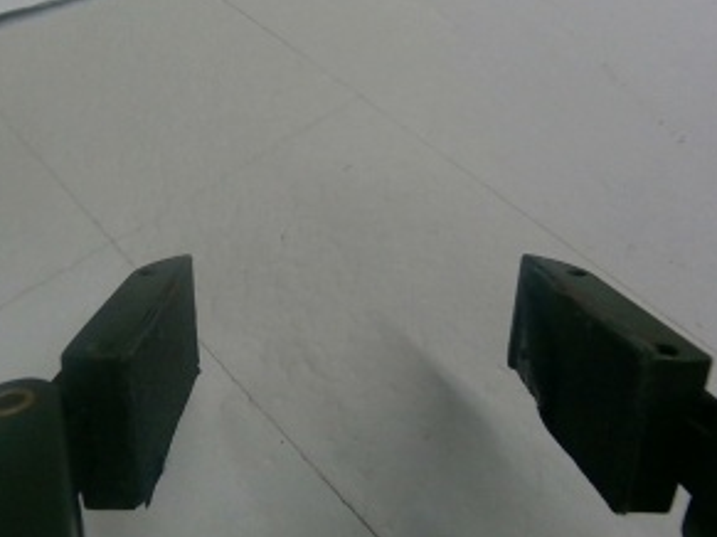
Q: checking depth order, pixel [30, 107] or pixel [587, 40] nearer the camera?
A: Pixel [30, 107]
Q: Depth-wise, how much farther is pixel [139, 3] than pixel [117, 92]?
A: 2.6 cm
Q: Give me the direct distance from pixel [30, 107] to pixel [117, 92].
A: 2.5 cm
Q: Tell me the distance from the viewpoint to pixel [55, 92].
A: 15.4 cm
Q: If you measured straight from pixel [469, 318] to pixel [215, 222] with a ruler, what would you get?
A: 6.9 cm
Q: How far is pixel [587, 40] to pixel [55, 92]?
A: 19.5 cm
